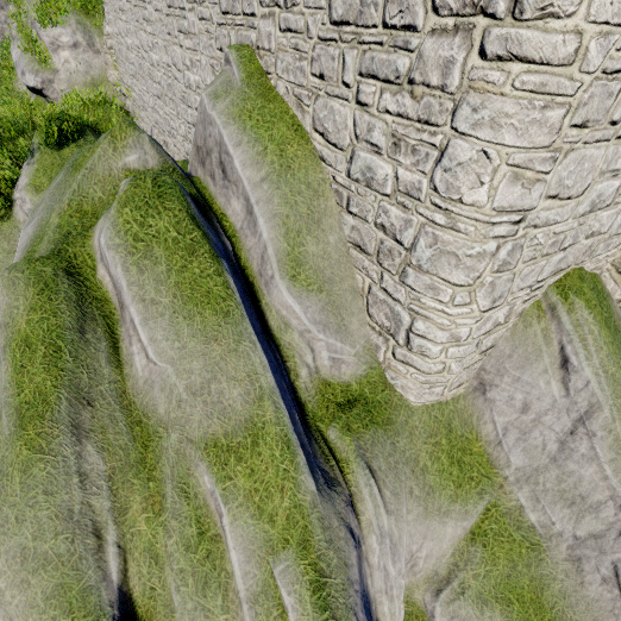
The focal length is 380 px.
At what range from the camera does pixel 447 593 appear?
18.1ft

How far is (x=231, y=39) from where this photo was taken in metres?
6.60

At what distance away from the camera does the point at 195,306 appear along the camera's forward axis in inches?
166

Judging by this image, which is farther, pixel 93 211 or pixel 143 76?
pixel 143 76

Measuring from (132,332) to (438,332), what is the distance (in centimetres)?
363

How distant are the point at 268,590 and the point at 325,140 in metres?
5.30

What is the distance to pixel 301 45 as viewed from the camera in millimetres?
4986

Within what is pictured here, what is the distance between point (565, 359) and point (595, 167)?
2507mm

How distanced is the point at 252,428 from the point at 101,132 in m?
16.1

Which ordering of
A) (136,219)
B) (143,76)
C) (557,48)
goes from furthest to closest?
1. (143,76)
2. (136,219)
3. (557,48)

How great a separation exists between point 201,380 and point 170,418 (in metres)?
0.54

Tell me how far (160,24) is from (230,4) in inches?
193

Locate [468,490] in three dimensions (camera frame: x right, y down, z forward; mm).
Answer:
(2215, 2521, 5570)

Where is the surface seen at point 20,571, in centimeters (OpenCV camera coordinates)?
(-258, 231, 350)

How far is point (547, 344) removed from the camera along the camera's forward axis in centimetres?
527

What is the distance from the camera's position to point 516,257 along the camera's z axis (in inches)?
166

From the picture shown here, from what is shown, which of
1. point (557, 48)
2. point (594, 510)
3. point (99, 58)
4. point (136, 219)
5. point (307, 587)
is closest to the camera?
point (557, 48)

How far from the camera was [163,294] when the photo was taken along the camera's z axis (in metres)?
4.23

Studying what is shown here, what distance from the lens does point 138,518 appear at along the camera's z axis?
3.96 meters

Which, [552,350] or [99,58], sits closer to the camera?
[552,350]

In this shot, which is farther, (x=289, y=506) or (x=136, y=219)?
(x=136, y=219)

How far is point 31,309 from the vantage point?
163 inches

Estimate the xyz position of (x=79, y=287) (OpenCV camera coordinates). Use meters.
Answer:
(-2.80, -0.29, 4.55)
